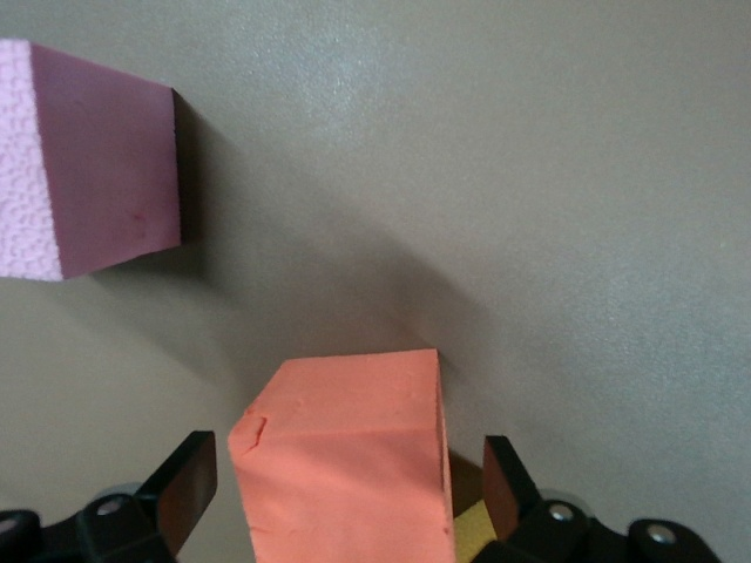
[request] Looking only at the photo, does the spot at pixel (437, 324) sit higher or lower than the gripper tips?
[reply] higher
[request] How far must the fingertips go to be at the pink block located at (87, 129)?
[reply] 0.135 m
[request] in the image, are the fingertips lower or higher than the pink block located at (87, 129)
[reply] lower
